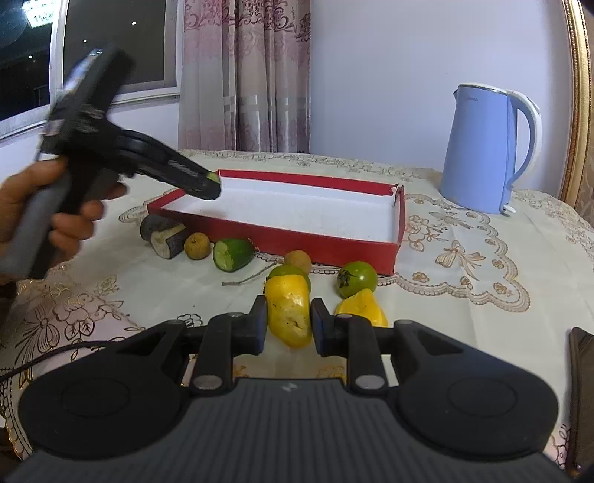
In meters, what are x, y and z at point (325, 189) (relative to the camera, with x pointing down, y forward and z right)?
(-0.072, 0.434, 0.058)

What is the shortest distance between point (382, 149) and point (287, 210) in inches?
39.97

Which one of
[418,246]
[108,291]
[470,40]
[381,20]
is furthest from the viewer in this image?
[381,20]

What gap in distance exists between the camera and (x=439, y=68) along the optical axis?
0.902 meters

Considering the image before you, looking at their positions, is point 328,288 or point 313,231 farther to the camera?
point 313,231

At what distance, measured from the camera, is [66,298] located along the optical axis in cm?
19.3

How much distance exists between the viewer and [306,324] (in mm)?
126

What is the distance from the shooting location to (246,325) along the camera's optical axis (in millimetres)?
92

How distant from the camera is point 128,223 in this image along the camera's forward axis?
0.373m

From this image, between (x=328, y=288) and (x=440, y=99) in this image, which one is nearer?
(x=328, y=288)

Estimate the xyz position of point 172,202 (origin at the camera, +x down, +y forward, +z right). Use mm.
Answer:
(-49, 386, -172)

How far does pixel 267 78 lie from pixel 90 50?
1095 millimetres

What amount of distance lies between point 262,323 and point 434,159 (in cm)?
124.2

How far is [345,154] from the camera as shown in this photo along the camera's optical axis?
53.85 inches

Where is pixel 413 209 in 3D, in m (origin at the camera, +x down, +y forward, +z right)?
(-0.041, 0.408, 0.199)

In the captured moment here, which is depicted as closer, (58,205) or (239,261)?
(58,205)

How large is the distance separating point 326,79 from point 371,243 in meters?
1.311

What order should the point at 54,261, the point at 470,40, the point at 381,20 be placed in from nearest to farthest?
the point at 54,261 → the point at 470,40 → the point at 381,20

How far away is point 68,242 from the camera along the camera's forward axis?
0.163 m

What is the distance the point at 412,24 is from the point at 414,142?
57.2 cm

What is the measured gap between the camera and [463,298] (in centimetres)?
21.8

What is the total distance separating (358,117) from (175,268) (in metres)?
1.241

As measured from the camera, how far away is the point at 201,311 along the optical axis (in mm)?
215
